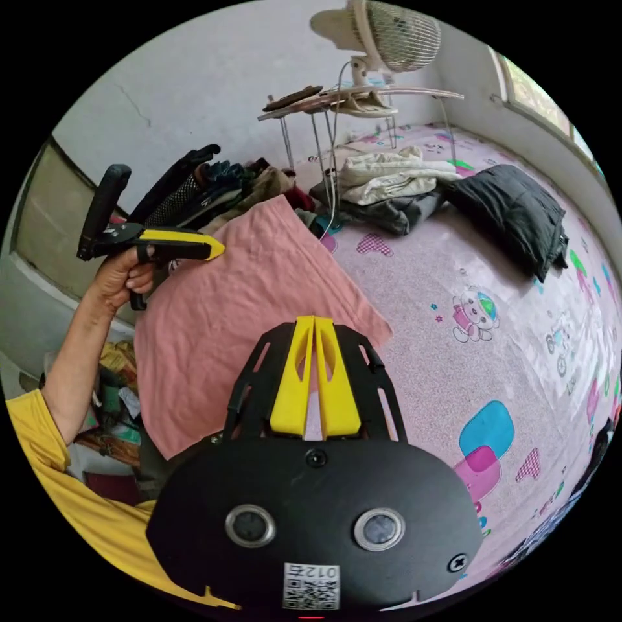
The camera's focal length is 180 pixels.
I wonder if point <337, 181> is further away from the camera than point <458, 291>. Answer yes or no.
Yes
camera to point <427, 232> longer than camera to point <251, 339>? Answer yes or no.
Yes
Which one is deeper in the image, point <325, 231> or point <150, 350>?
point <325, 231>
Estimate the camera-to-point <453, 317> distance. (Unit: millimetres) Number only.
357
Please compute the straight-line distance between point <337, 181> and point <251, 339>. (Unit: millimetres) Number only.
635
